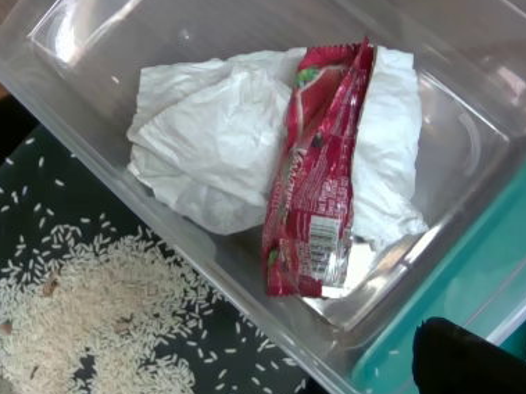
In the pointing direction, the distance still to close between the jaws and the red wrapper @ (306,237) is 0.129 meters.
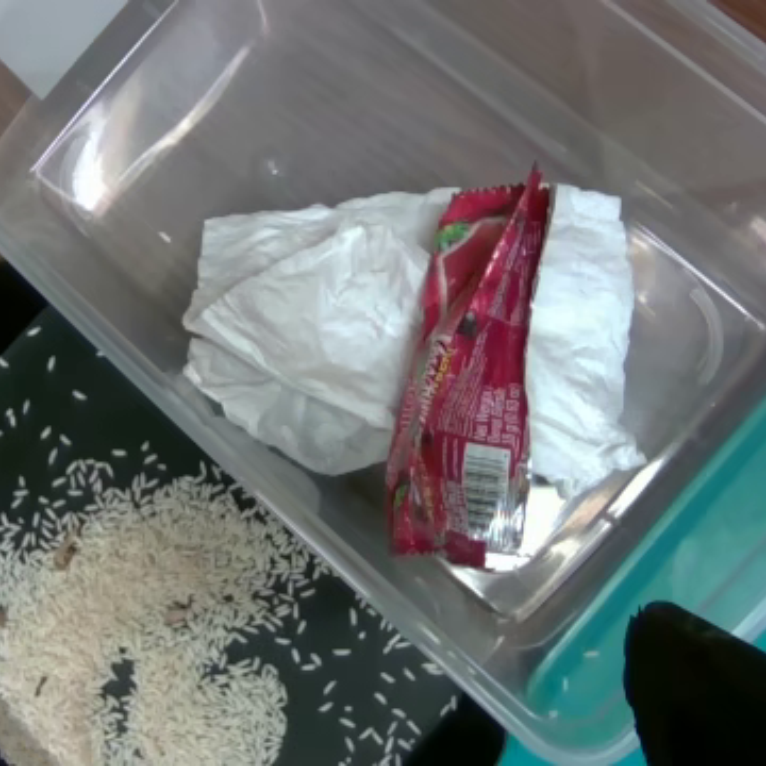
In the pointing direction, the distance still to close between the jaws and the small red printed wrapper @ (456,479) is 0.129 meters.
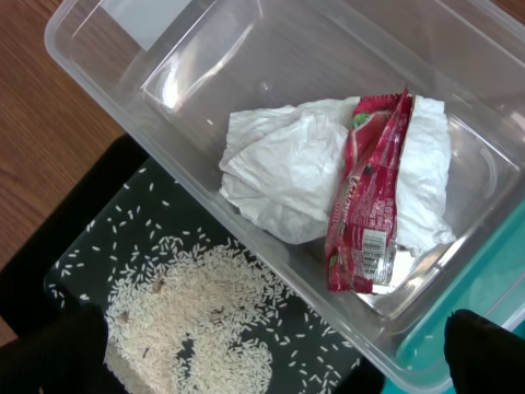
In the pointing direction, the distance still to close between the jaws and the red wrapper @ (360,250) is 0.128 meters.
